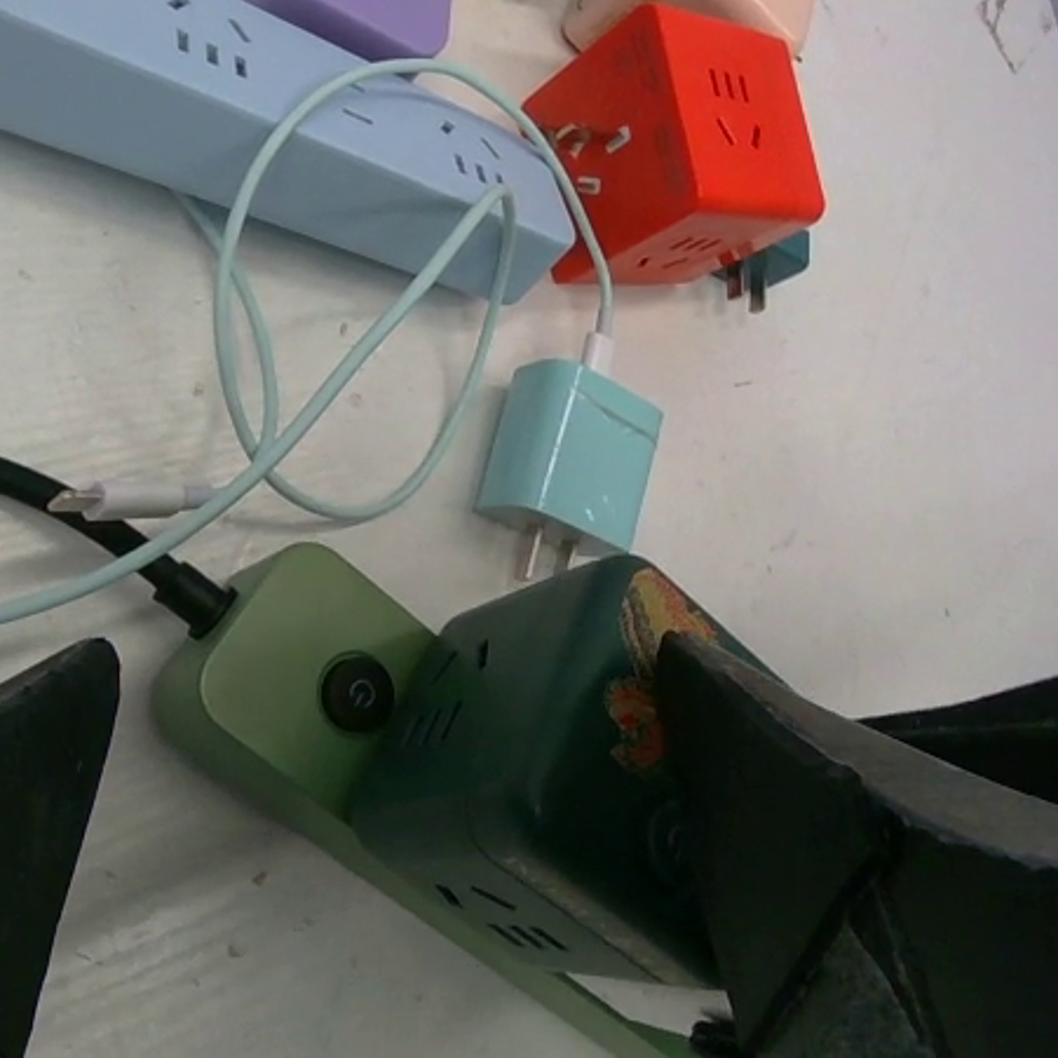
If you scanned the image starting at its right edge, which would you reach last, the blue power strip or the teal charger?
the blue power strip
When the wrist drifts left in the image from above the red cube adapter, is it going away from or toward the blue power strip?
toward
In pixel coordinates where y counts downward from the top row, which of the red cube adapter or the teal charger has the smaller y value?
the red cube adapter
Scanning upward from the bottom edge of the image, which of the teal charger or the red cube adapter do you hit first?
the teal charger
